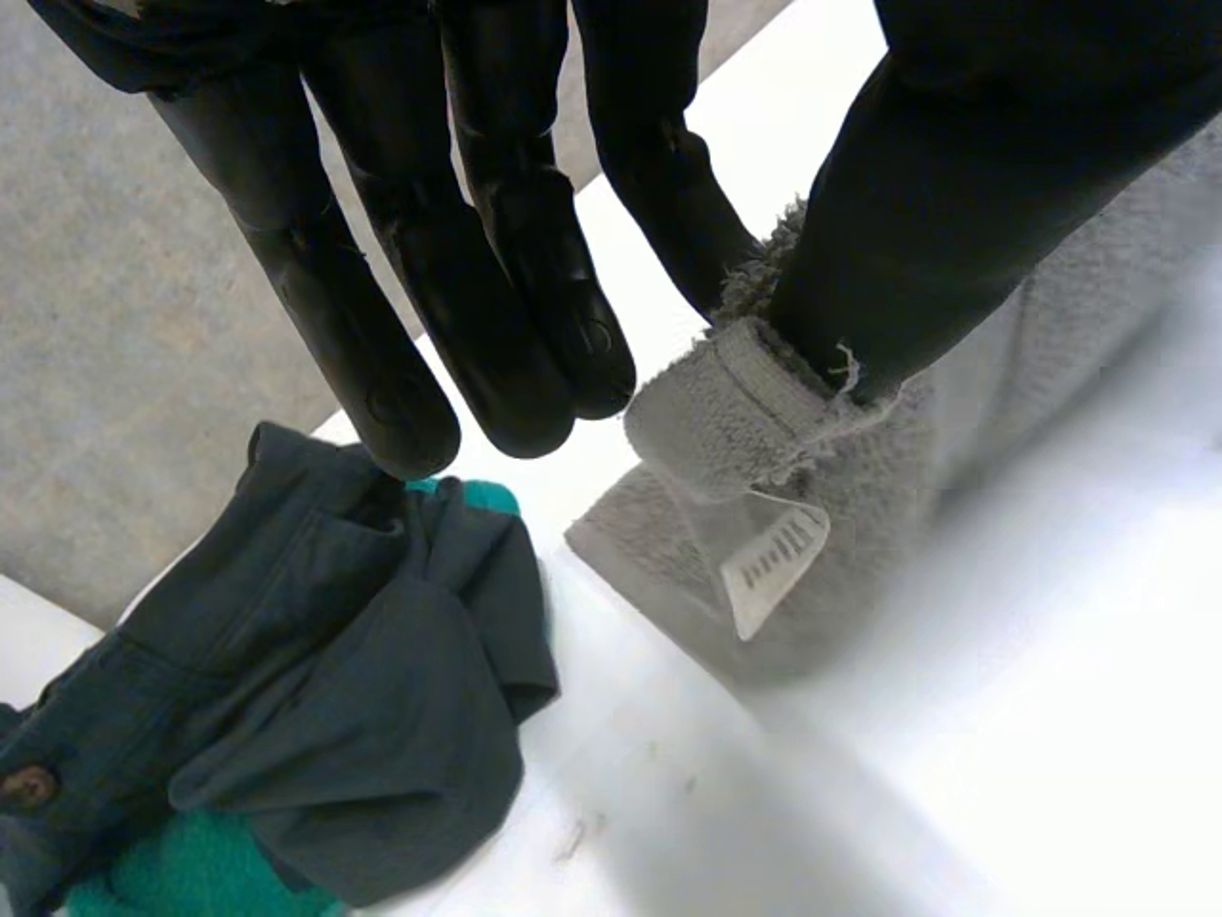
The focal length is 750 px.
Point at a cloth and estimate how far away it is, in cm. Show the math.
Pixel: (333, 669)
Edge pixels: (67, 671), (550, 658)
Span in the image = √((550 - 67)² + (671 - 658)²) = 483 px
Physical span ≈ 19.9 cm
Depth = focal length · physical span / span in the image = 750 · 19.9 / 483 = 30.9 cm
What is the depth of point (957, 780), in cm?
24.7
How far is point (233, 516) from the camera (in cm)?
31.0
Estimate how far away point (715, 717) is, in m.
0.304
